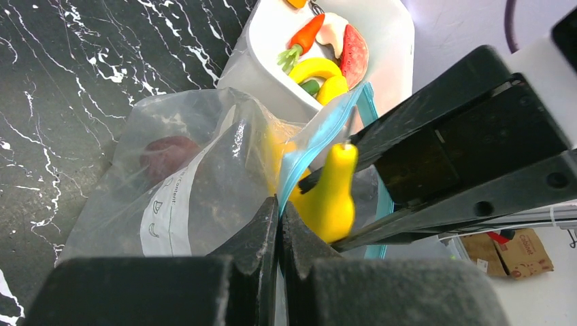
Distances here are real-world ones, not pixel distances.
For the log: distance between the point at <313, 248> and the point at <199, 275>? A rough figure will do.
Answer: The real-world distance between the point at <313, 248> and the point at <199, 275> is approximately 5 centimeters.
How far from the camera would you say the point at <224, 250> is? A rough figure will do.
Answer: The point at <224, 250> appears at a camera distance of 8 centimeters.
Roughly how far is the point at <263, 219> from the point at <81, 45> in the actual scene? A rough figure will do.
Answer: Between the point at <263, 219> and the point at <81, 45>, the distance is 36 centimeters.
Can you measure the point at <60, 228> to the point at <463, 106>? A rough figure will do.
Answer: The estimated distance from the point at <463, 106> to the point at <60, 228> is 36 centimeters.
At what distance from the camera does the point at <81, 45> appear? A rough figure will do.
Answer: The distance from the camera to the point at <81, 45> is 34 centimeters.
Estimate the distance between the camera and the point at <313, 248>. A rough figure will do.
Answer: The depth of the point at <313, 248> is 8 centimeters.
